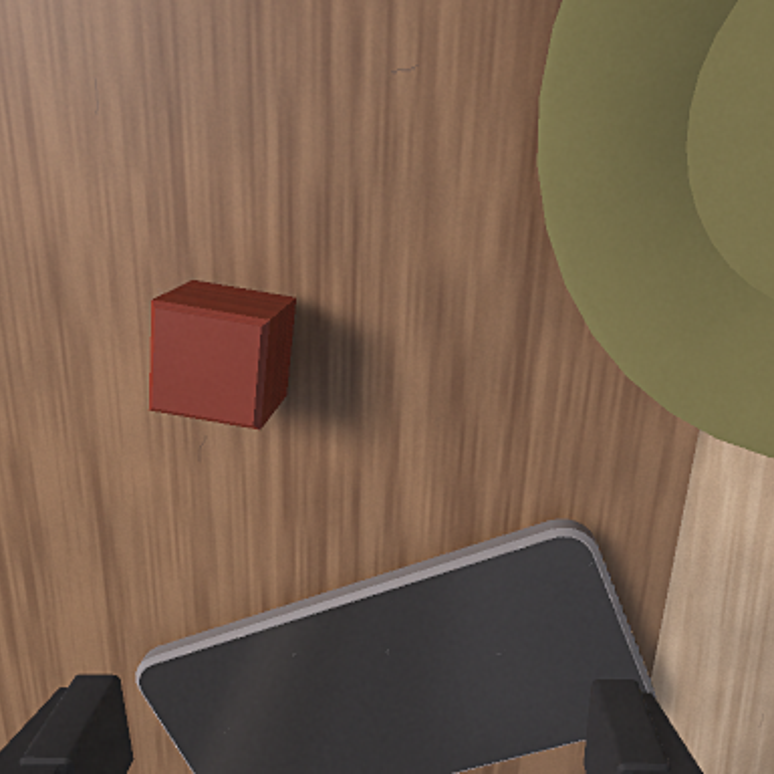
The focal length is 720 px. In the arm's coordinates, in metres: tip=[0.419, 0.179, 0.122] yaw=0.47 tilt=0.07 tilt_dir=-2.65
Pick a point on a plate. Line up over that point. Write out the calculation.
Plate: at (754, 214)
Spot straight below the gripper: (417, 442)
Offset right in the image ≈ 0.082 m
Offset up in the image ≈ 0.064 m
Image right, in the arm's axes = (cos(yaw), sin(yaw)) = (cos(0.47), sin(0.47)) = (0.892, 0.453)
Image up, in the arm's axes = (-sin(yaw), cos(yaw)) = (-0.453, 0.892)
Move = offset right × image right + offset up × image up = 0.082 × (0.892, 0.453) + 0.064 × (-0.453, 0.892) = (0.044, 0.094) m
New position = tip + move = (0.419, 0.179) + (0.044, 0.094) = (0.463, 0.273) m
Distance to move = √(0.044² + 0.094²) = 0.104 m
Already lined up (within 0.02 m)? 0.104 ≥ 0.02, so no
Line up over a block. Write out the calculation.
Block: at (220, 353)
Spot straight below the gripper: (417, 442)
Offset right in the image ≈ -0.044 m
Offset up in the image ≈ 0.032 m
Image right, in the arm's axes = (cos(yaw), sin(yaw)) = (cos(0.47), sin(0.47)) = (0.892, 0.453)
Image up, in the arm's axes = (-sin(yaw), cos(yaw)) = (-0.453, 0.892)
Move = offset right × image right + offset up × image up = -0.044 × (0.892, 0.453) + 0.032 × (-0.453, 0.892) = (-0.054, 0.009) m
New position = tip + move = (0.419, 0.179) + (-0.054, 0.009) = (0.365, 0.188) m
Distance to move = √((-0.054)² + 0.009²) = 0.055 m
Already lined up (within 0.02 m)? 0.055 ≥ 0.02, so no
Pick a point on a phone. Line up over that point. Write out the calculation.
Phone: at (406, 666)
Spot straight below the gripper: (417, 442)
Offset right in the image ≈ -0.003 m
Offset up in the image ≈ -0.072 m
Image right, in the arm's axes = (cos(yaw), sin(yaw)) = (cos(0.47), sin(0.47)) = (0.892, 0.453)
Image up, in the arm's axes = (-sin(yaw), cos(yaw)) = (-0.453, 0.892)
Move = offset right × image right + offset up × image up = -0.003 × (0.892, 0.453) + (-0.072) × (-0.453, 0.892) = (0.030, -0.066) m
New position = tip + move = (0.419, 0.179) + (0.030, -0.066) = (0.449, 0.113) m
Distance to move = √(0.030² + (-0.066)²) = 0.072 m
Already lined up (within 0.02 m)? 0.072 ≥ 0.02, so no
